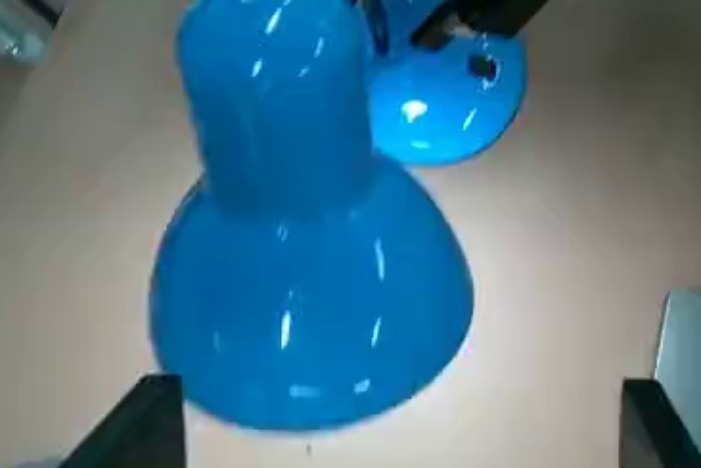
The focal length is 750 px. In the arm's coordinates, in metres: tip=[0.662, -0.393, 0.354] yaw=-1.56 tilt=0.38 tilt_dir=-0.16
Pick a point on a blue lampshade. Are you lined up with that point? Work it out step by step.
Blue lampshade: at (313, 296)
Spot straight below the gripper: (407, 372)
Offset right in the image ≈ -0.028 m
Offset up in the image ≈ 0.021 m
Image right, in the arm's axes = (cos(yaw), sin(yaw)) = (cos(-1.56), sin(-1.56)) = (0.011, -1.000)
Image up, in the arm's axes = (-sin(yaw), cos(yaw)) = (1.000, 0.011)
Move = offset right × image right + offset up × image up = -0.028 × (0.011, -1.000) + 0.021 × (1.000, 0.011) = (0.021, 0.028) m
New position = tip + move = (0.662, -0.393) + (0.021, 0.028) = (0.683, -0.365) m
Length of the move = √(0.021² + 0.028²) = 0.035 m
Lined up (within 0.02 m)? 0.035 ≥ 0.02, so no
